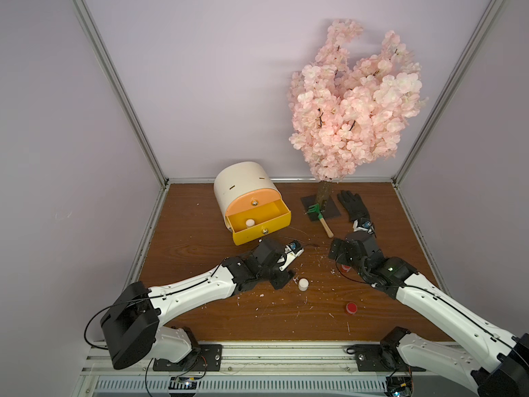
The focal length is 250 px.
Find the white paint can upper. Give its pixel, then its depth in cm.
(303, 284), 86.6 cm
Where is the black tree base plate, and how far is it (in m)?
(330, 210), 1.105 m
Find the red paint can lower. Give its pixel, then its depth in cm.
(351, 307), 81.4 cm
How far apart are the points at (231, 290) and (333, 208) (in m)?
0.698
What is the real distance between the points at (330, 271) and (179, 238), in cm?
61.8
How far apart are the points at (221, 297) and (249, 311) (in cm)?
33.1
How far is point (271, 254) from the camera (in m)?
0.617
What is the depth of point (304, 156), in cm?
79.3
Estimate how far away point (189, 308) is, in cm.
49.7
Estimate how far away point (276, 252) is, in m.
0.616
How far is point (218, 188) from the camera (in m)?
0.999
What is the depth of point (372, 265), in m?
0.587
